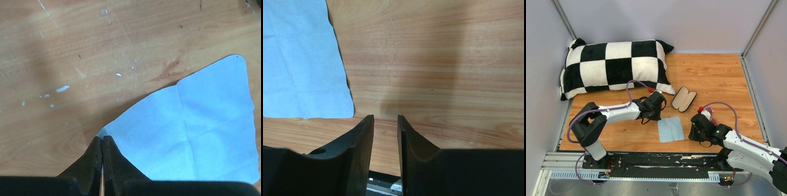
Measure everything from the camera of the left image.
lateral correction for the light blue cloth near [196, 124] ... right
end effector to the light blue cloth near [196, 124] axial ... 29 mm
